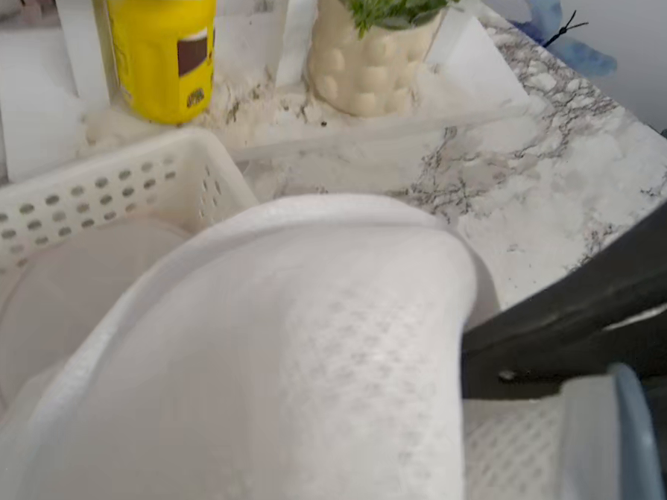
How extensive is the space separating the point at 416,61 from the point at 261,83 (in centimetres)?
13.2

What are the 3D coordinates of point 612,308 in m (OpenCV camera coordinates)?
(0.049, 0.010, 0.093)

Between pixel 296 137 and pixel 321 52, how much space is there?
0.067 meters

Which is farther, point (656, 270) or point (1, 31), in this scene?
point (1, 31)

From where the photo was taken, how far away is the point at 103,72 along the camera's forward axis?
0.359 meters

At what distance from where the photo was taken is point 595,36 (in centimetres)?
62.5

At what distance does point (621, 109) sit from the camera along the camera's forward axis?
582mm

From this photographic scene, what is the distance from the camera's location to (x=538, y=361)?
0.098 metres

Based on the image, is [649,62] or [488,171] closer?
[488,171]

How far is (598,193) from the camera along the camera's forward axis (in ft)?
1.666

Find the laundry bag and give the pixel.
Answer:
(261, 366)

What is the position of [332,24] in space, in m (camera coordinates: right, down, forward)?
(-0.003, -0.161, 0.397)

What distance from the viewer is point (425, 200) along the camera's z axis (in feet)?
1.468

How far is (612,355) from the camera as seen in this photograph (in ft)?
0.311

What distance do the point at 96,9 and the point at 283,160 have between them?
0.562ft

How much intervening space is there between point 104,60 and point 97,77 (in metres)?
0.014

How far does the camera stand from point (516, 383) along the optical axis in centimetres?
10.1

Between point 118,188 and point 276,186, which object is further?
point 276,186
